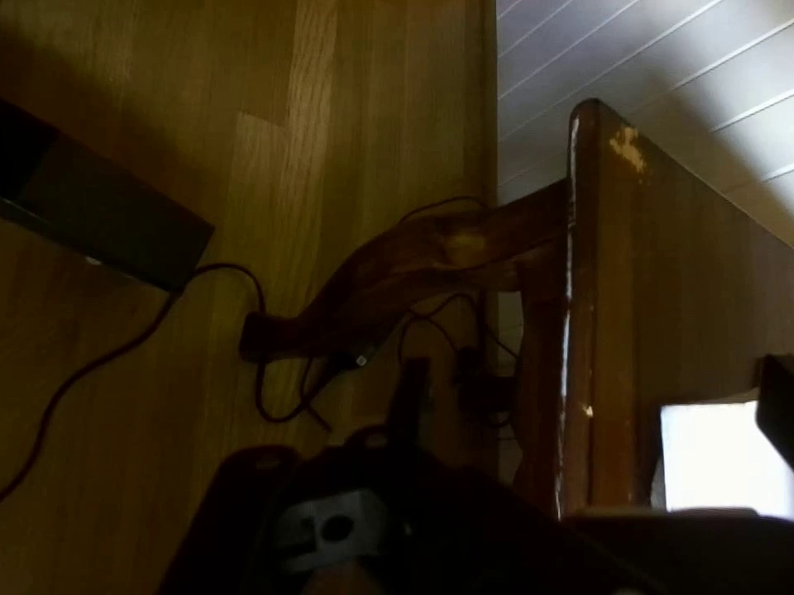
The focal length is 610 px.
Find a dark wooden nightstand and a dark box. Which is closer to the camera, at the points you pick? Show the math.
Dark wooden nightstand: at (698, 281), depth ~ 32.0 cm
Dark box: at (93, 189), depth ~ 48.9 cm
Comparison: 32.0 < 48.9
Closer to the camera: dark wooden nightstand
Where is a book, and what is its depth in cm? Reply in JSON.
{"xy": [705, 454], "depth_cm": 21.0}
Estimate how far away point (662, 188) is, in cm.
31.6
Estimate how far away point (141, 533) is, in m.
0.578
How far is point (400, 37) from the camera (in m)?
0.924
